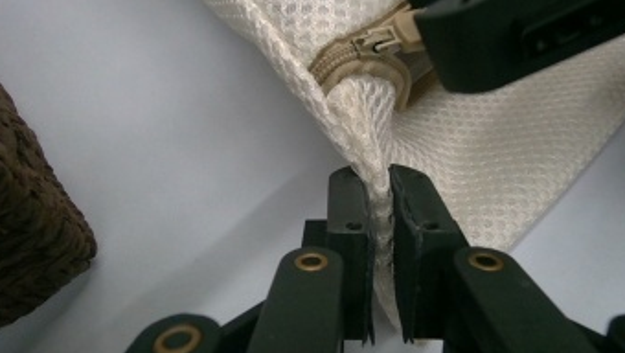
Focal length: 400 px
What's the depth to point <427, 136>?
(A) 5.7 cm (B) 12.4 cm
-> (B) 12.4 cm
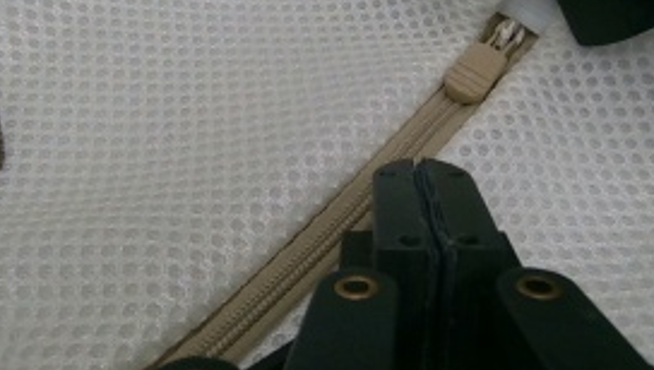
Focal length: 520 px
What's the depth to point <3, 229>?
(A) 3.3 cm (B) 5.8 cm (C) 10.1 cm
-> (C) 10.1 cm
